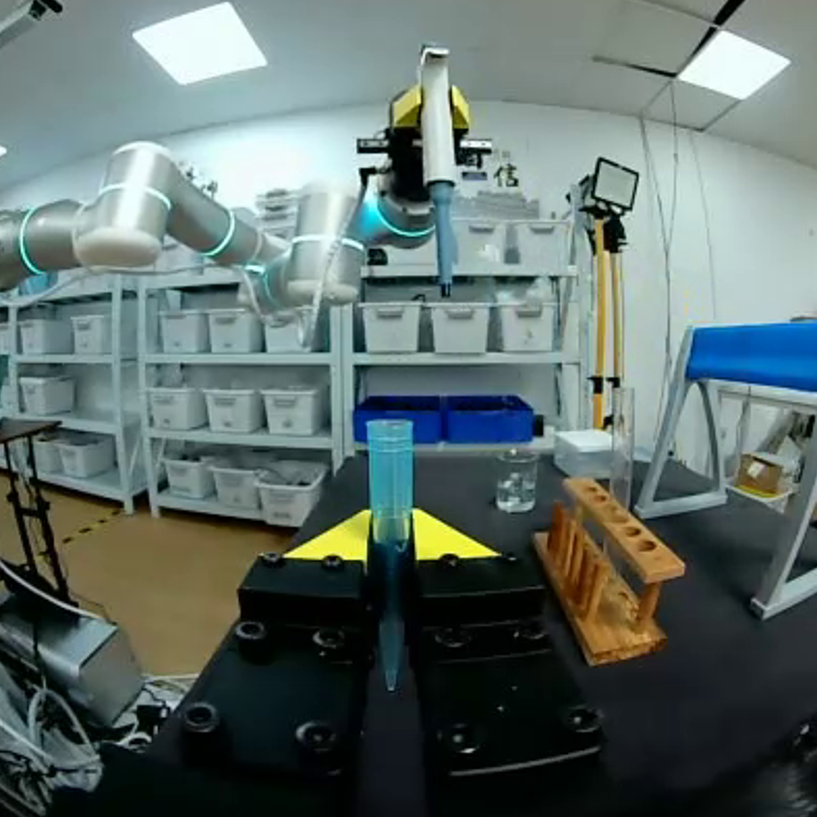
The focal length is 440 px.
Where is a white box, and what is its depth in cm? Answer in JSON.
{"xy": [388, 322], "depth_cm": 201.9}
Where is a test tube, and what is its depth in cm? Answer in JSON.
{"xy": [397, 488], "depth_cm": 10.5}
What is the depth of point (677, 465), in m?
0.718
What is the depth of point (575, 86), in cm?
222.2
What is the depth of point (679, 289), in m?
2.458
